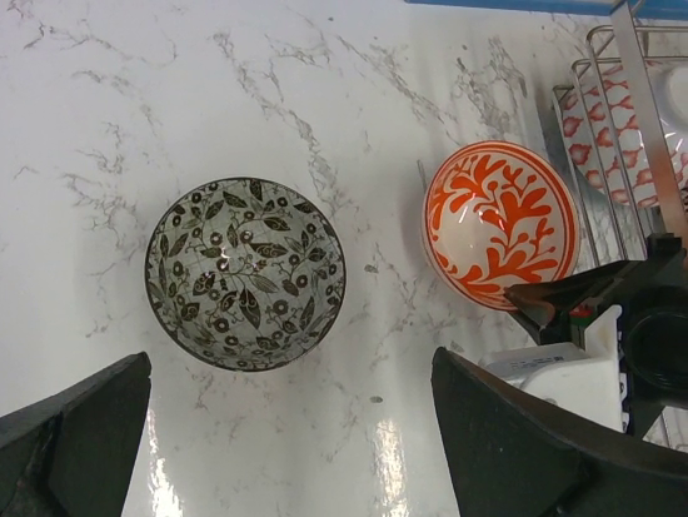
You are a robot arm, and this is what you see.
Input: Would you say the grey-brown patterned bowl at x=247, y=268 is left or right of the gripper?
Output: Looks like left.
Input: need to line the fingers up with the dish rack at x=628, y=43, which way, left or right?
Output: That's right.
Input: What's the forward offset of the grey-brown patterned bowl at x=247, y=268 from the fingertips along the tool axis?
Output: About 15.1 centimetres along the axis.
